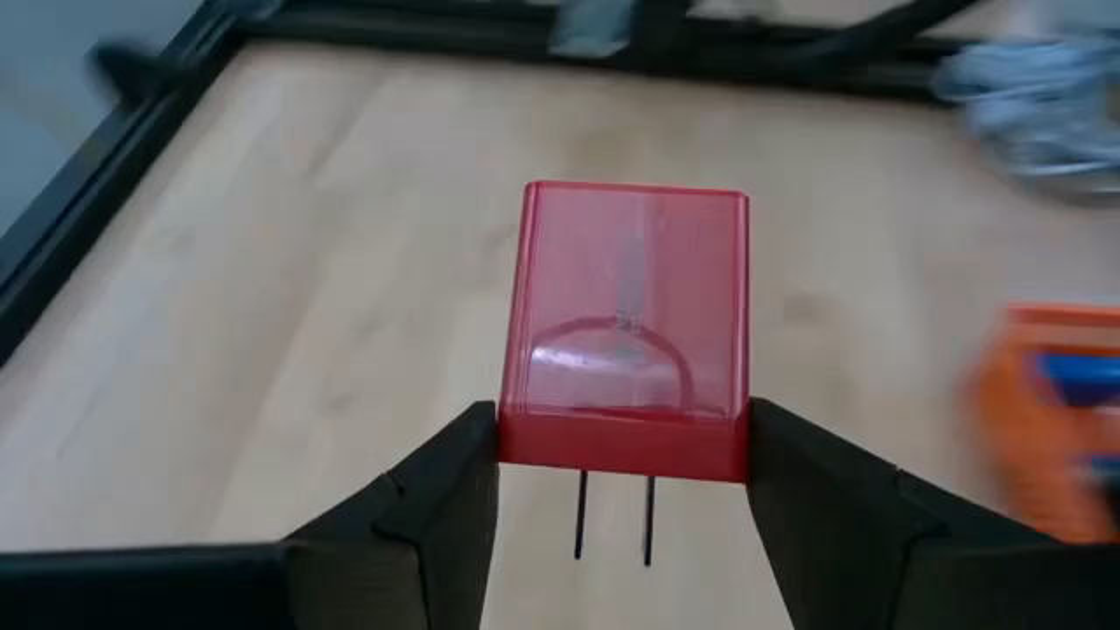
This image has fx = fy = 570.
### Is the width of the red translucent plastic block at (623, 382) above 3 cm?
a. No b. Yes
b

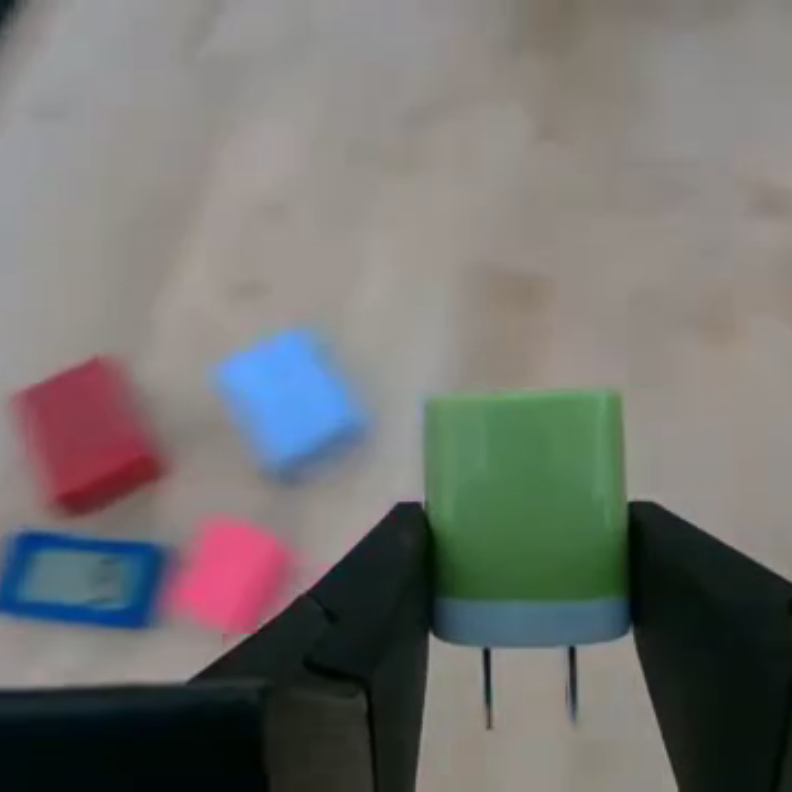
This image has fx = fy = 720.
### Is the width of the pale blue block at (291, 405) above 8 cm?
a. No b. Yes
a

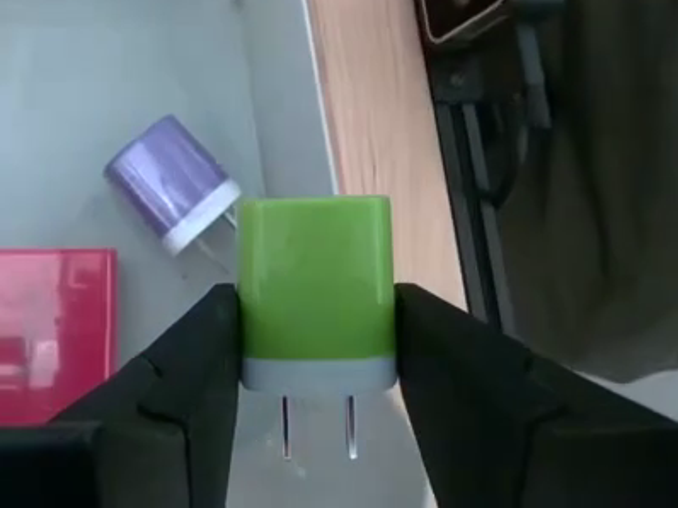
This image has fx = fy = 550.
### Is the width of the smooth green plug block at (316, 242) above 1.1 cm?
a. No b. Yes
b

